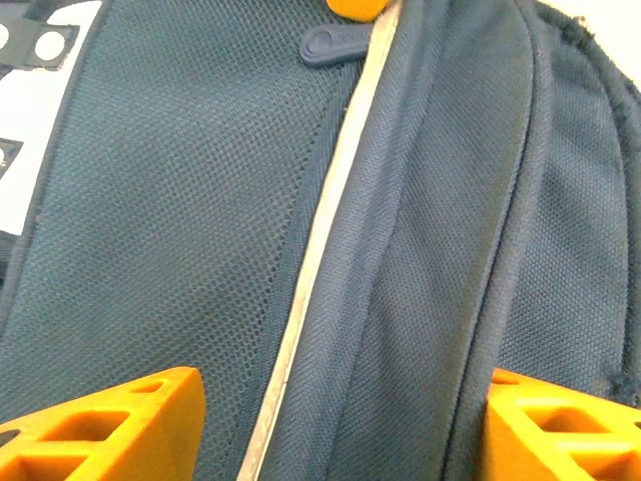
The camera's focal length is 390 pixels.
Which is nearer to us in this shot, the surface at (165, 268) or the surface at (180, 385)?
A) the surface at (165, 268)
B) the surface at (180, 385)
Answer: B
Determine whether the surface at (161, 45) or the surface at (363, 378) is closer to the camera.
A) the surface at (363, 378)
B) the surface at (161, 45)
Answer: A
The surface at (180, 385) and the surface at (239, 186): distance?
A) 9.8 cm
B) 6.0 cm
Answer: B
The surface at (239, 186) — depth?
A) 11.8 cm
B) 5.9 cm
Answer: A
